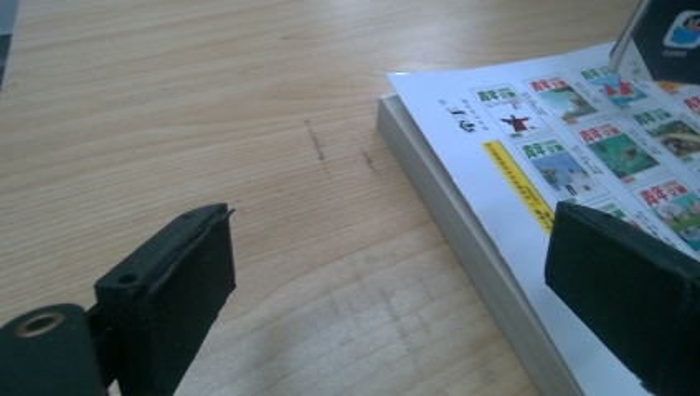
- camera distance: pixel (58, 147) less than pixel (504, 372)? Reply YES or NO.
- NO
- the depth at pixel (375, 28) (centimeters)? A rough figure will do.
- 24 centimeters
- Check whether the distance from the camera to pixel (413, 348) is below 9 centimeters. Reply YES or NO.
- NO
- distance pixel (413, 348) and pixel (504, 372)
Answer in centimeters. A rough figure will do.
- 3 centimeters
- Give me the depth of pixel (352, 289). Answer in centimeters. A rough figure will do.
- 14 centimeters
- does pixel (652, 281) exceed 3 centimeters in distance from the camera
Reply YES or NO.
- YES
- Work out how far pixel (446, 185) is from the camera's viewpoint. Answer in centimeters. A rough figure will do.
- 14 centimeters
